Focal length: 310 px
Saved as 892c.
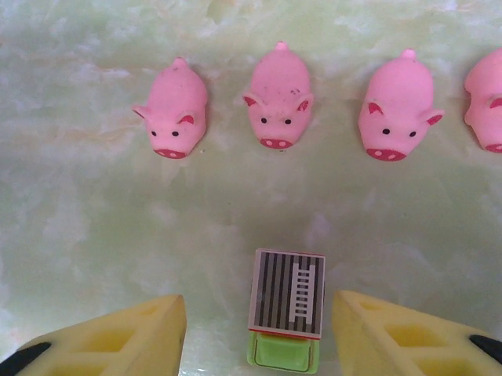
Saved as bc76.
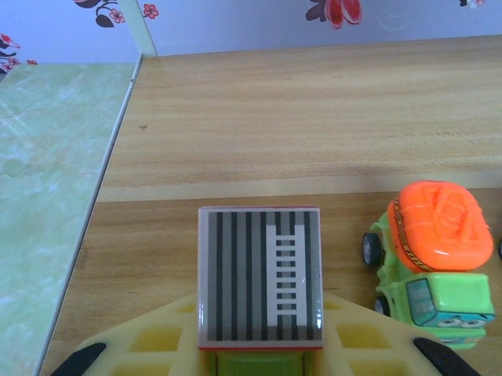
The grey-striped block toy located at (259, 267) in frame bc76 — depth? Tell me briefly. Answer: Roughly 6.6 centimeters from the viewpoint.
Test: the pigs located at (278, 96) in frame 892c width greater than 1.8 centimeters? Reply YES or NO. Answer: YES.
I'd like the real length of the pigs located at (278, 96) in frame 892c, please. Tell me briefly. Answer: Somewhere around 4.6 centimeters.
